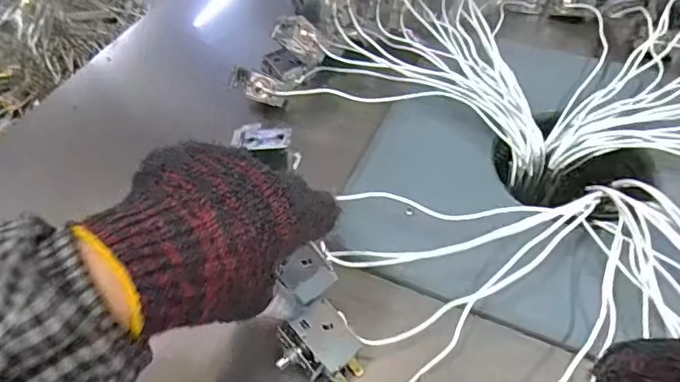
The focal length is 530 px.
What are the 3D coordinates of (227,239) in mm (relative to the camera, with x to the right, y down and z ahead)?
(-53, 23, 244)

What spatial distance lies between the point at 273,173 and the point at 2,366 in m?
0.146

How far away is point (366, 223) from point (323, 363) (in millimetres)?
129

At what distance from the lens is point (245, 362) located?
42.4 cm

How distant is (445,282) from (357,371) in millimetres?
95

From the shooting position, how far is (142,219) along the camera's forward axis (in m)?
0.235

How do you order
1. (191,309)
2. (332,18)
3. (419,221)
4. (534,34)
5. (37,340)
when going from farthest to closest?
(534,34)
(332,18)
(419,221)
(191,309)
(37,340)

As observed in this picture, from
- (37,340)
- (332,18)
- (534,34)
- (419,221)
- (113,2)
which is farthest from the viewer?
(113,2)

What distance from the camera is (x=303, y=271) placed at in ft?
1.111

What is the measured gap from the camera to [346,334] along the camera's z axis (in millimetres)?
345

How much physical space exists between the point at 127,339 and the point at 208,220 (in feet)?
0.206

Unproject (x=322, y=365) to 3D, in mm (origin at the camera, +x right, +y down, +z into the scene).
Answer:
(-12, 110, 331)

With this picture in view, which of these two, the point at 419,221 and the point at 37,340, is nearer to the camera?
the point at 37,340

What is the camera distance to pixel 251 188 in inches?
10.25

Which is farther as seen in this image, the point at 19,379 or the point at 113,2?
the point at 113,2

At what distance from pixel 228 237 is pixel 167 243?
2.8cm

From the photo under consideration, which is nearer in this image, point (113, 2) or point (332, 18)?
point (332, 18)

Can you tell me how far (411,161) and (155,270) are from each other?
0.940 ft

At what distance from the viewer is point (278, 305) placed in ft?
1.035

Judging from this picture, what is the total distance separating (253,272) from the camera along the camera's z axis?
0.260 m

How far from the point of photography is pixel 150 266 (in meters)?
0.225

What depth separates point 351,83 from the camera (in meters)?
0.581

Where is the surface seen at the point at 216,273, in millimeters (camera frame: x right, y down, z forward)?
(-58, 39, 242)
